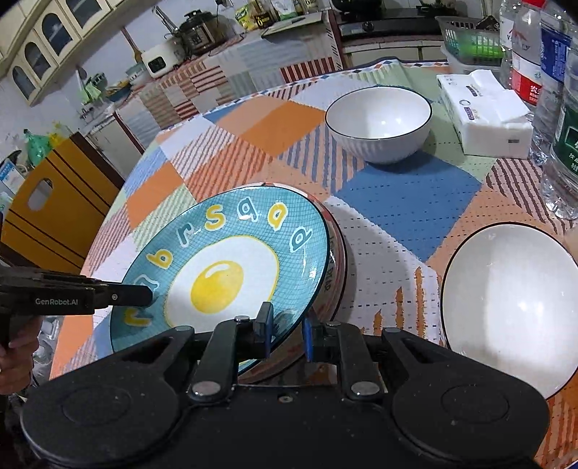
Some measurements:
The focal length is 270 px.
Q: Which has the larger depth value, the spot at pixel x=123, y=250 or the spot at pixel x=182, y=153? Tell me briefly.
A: I'd go with the spot at pixel x=182, y=153.
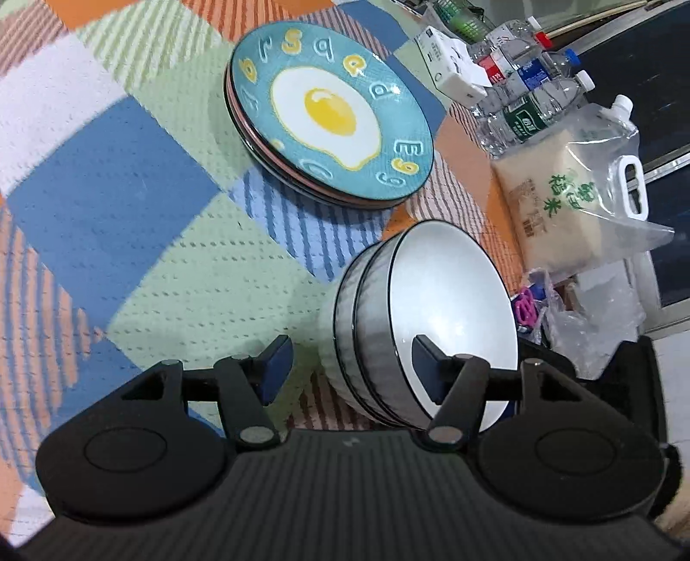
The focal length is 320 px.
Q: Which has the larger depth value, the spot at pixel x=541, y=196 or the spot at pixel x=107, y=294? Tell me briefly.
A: I'd go with the spot at pixel x=541, y=196.
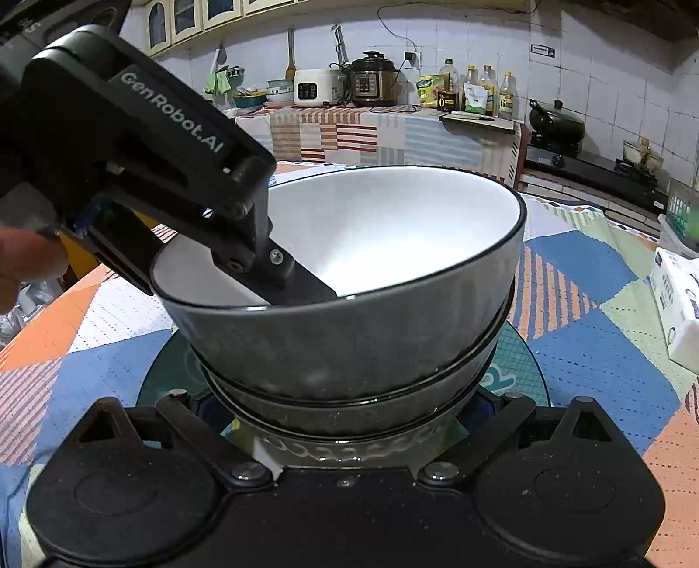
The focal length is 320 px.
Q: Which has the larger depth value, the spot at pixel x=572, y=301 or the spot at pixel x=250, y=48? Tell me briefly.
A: I'd go with the spot at pixel x=250, y=48.
